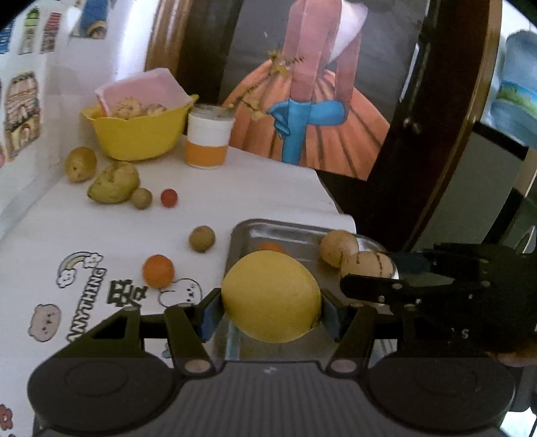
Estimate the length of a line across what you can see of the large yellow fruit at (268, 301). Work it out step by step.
Actual size ≈ 4.8 cm
Edges: (238, 328), (305, 268)
Apparent size = √((305 - 238)² + (328 - 268)²) = 90 px
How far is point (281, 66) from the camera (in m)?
0.360
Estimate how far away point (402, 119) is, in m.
0.748
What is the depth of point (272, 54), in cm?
27.4
